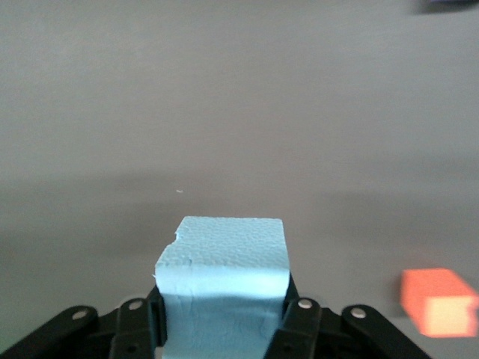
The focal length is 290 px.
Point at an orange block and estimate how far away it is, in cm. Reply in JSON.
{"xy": [438, 301], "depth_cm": 37.2}
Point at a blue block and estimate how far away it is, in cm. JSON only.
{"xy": [224, 289], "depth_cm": 12.0}
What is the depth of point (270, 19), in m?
0.339
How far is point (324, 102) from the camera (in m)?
0.364
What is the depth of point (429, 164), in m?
0.379
